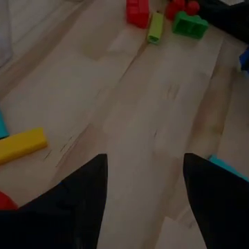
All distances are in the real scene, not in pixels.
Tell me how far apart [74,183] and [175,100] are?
0.313 metres

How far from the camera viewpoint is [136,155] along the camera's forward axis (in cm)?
29.8

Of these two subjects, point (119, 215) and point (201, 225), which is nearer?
point (201, 225)

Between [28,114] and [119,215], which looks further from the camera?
[28,114]

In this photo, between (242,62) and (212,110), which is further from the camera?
(242,62)

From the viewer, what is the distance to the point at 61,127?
0.953 feet

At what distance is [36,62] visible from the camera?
33.0 cm

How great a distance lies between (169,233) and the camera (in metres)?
0.260

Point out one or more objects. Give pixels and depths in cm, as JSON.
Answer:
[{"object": "yellow block", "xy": [10, 148], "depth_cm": 24.7}]

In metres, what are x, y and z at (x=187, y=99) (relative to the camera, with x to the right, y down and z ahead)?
(0.104, -0.042, 0.371)

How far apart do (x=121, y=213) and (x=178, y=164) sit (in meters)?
0.105

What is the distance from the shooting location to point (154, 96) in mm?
356

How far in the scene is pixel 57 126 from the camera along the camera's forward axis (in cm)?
29.0

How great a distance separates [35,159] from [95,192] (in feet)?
0.673

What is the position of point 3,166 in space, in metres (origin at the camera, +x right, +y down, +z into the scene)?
(-0.135, 0.047, 0.250)

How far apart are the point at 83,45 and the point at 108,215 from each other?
265 mm

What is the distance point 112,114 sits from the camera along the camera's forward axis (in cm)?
32.0

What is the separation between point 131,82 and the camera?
1.173 ft
